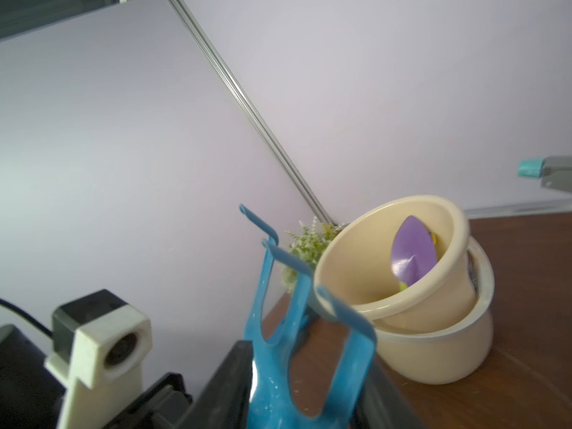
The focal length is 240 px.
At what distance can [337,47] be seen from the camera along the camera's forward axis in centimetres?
51.7

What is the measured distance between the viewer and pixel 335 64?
542 millimetres

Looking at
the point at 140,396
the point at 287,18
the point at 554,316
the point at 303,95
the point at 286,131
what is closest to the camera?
the point at 140,396

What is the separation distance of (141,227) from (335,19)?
0.645 m

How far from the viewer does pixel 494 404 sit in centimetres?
28.1

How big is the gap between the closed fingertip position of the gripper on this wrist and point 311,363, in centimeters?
48.7

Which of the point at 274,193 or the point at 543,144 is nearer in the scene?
the point at 543,144

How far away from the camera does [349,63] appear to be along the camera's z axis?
0.523 meters

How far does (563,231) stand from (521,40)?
0.283 metres

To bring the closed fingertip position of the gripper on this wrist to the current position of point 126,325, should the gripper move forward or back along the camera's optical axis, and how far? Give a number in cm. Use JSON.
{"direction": "forward", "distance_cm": 5.0}

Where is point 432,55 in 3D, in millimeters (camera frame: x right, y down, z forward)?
(255, -259, 420)

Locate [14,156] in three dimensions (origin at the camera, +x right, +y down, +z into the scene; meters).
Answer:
(-0.587, -0.117, 0.523)

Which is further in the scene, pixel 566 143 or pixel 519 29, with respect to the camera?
pixel 566 143

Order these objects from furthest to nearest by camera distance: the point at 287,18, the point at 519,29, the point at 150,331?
the point at 287,18
the point at 519,29
the point at 150,331

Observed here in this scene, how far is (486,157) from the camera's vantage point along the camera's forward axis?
46.0 centimetres

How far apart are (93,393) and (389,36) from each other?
593 mm

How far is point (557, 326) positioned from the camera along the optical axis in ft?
0.974

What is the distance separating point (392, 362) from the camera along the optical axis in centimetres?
32.3

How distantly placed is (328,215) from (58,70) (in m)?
0.841

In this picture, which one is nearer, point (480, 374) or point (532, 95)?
point (480, 374)

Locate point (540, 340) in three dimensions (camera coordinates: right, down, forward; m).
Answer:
(0.319, 0.148, 0.297)

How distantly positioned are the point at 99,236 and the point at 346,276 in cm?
59.2

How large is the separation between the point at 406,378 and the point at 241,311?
51.0 cm

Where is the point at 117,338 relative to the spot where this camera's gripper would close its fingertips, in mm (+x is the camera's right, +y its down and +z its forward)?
(-98, 15, 43)

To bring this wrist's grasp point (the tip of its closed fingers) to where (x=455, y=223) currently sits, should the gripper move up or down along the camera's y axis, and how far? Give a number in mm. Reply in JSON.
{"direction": "up", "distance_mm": 42}

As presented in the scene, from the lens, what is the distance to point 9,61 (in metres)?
0.527

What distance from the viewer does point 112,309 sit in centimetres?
15.4
